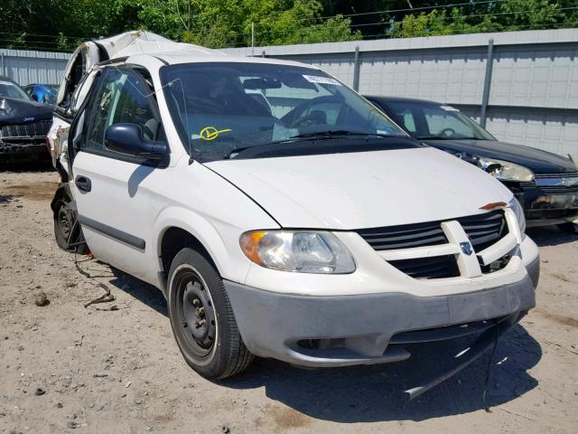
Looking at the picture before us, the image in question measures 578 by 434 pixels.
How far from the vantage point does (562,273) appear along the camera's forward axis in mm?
6020

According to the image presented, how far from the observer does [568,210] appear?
7023mm

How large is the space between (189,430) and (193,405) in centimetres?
23

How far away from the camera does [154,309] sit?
4.72m

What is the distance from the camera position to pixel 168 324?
4.44m

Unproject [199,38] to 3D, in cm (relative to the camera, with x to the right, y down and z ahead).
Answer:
(-356, -707, 2512)

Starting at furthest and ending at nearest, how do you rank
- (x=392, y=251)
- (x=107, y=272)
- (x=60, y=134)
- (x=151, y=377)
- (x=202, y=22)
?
1. (x=202, y=22)
2. (x=60, y=134)
3. (x=107, y=272)
4. (x=151, y=377)
5. (x=392, y=251)

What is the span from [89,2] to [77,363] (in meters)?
33.3

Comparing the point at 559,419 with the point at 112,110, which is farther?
the point at 112,110

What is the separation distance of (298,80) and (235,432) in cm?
256

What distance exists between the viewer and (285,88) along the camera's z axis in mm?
4531

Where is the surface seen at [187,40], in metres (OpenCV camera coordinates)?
(-4.20, -7.30, 26.22)

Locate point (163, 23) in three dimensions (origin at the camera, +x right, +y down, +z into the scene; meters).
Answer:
(-6.16, -9.49, 31.20)

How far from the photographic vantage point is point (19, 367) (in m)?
3.75

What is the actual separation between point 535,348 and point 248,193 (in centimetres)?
229

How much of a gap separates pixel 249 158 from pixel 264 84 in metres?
1.00

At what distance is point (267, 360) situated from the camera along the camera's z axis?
3852 mm

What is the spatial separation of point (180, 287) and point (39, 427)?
3.42 ft

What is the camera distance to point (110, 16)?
111ft

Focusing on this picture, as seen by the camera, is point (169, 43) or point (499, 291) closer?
point (499, 291)

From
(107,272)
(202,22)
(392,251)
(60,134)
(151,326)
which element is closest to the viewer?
(392,251)

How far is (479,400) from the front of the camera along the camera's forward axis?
3457 mm

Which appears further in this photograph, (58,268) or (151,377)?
(58,268)
